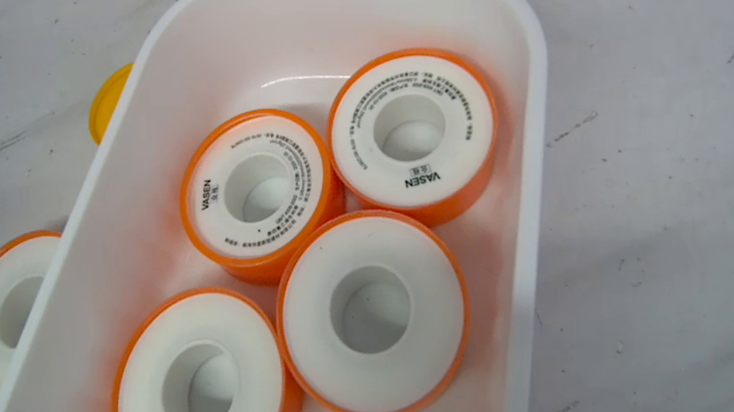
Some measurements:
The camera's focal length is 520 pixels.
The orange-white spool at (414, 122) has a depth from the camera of 23.3 cm.
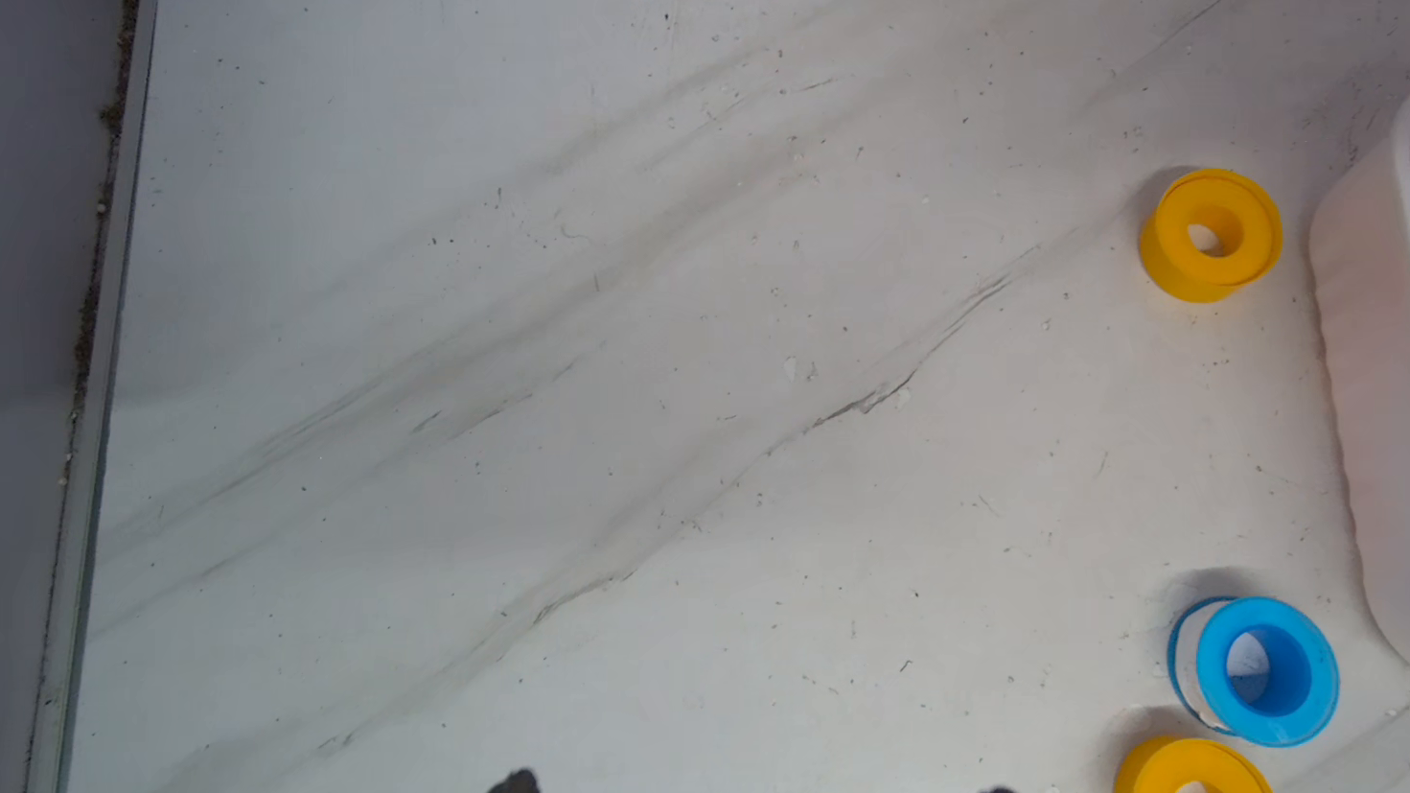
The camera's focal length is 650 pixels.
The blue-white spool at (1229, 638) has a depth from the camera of 25.9 cm.
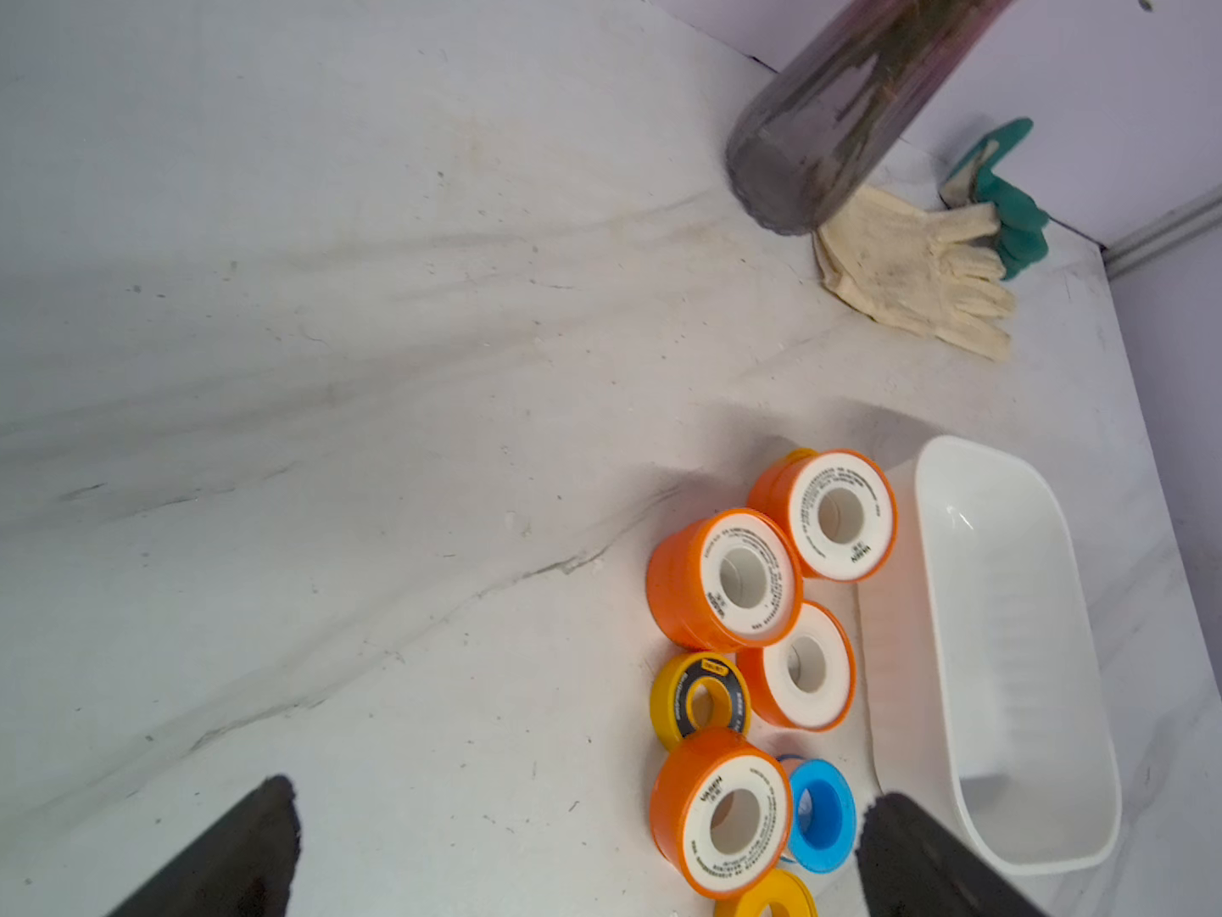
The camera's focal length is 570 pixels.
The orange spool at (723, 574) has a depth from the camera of 32.9 cm.
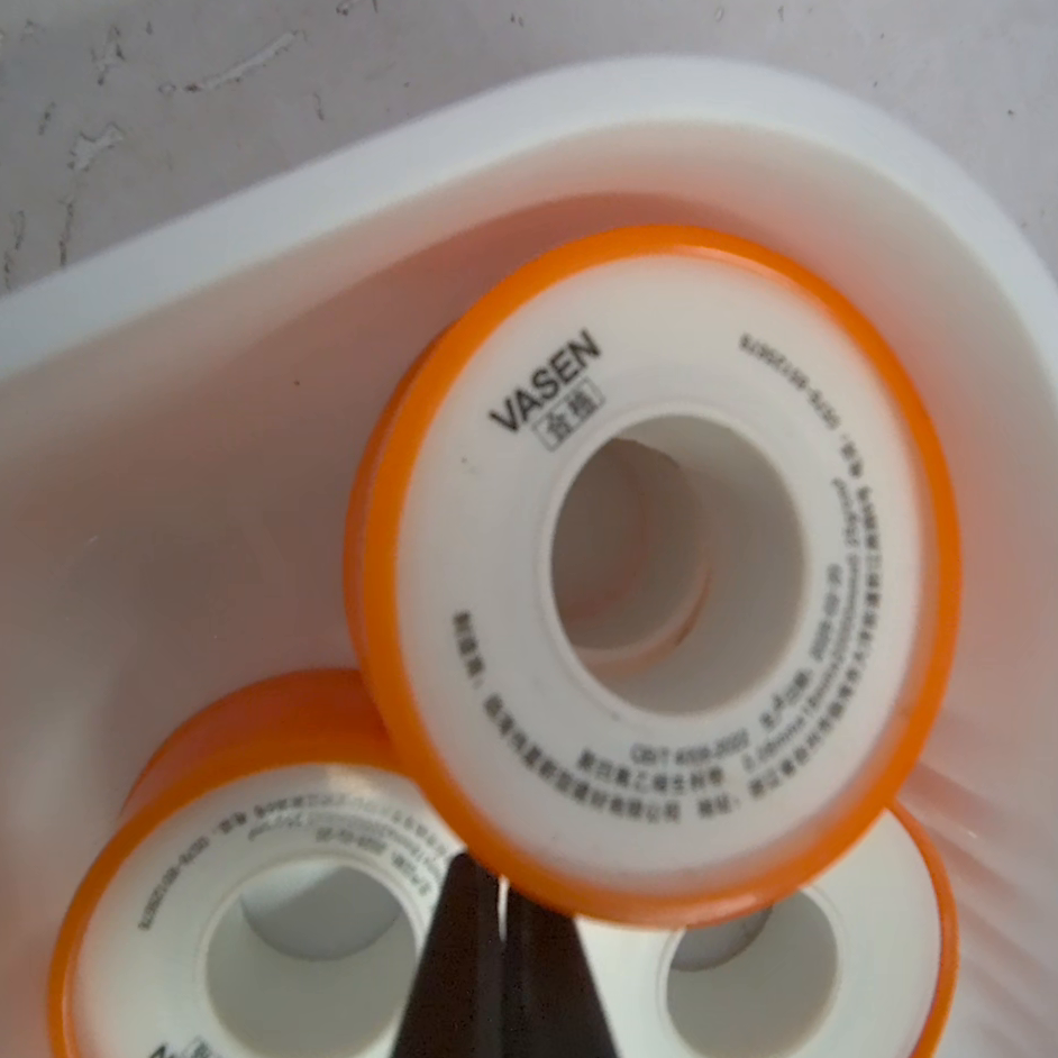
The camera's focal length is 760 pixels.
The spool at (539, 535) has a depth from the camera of 8.1 cm.
